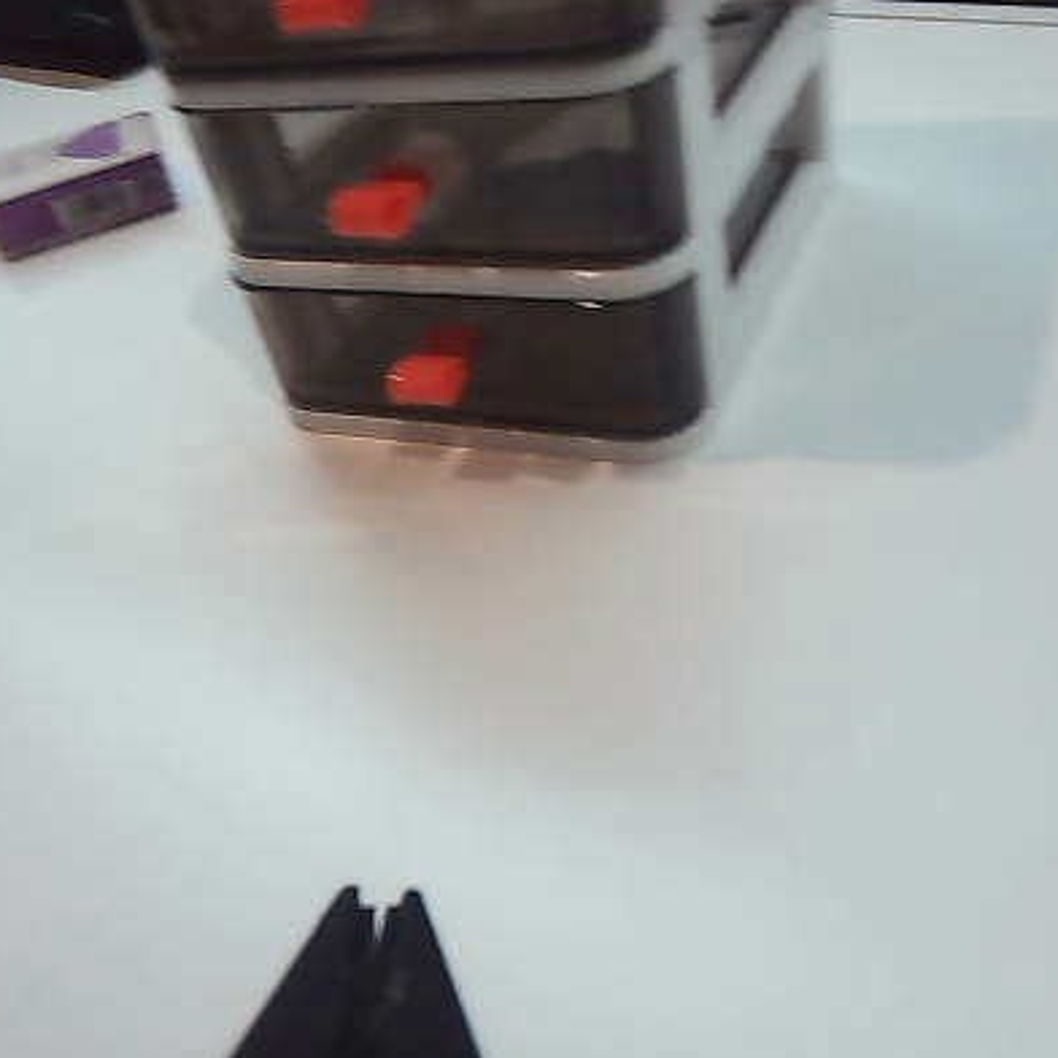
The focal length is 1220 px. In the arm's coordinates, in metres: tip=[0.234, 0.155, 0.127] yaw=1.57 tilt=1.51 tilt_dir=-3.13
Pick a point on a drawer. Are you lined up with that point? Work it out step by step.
Drawer: at (611, 371)
Spot straight below the gripper: below the picture
Offset right in the picture ≈ 0.020 m
Offset up in the picture ≈ 0.204 m
Picture right, in the arm's axes = (cos(yaw), sin(yaw)) = (cos(1.57), sin(1.57)) = (0.001, 1.000)
Picture up, in the arm's axes = (-sin(yaw), cos(yaw)) = (-1.000, 0.001)
Move = offset right × picture right + offset up × picture up = 0.020 × (0.001, 1.000) + 0.204 × (-1.000, 0.001) = (-0.204, 0.020) m
New position = tip + move = (0.234, 0.155) + (-0.204, 0.020) = (0.030, 0.175) m
Distance to move = √((-0.204)² + 0.020²) = 0.205 m
Lined up (within 0.02 m)? 0.205 ≥ 0.02, so no
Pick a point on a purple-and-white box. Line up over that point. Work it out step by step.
Purple-and-white box: at (47, 195)
Spot straight below the gripper: below the picture
Offset right in the picture ≈ -0.194 m
Offset up in the picture ≈ 0.398 m
Picture right, in the arm's axes = (cos(yaw), sin(yaw)) = (cos(1.57), sin(1.57)) = (0.001, 1.000)
Picture up, in the arm's axes = (-sin(yaw), cos(yaw)) = (-1.000, 0.001)
Move = offset right × picture right + offset up × picture up = -0.194 × (0.001, 1.000) + 0.398 × (-1.000, 0.001) = (-0.398, -0.194) m
New position = tip + move = (0.234, 0.155) + (-0.398, -0.194) = (-0.164, -0.039) m
Distance to move = √((-0.398)² + (-0.194)²) = 0.443 m
Lined up before the move (within 0.02 m)? 0.443 ≥ 0.02, so no
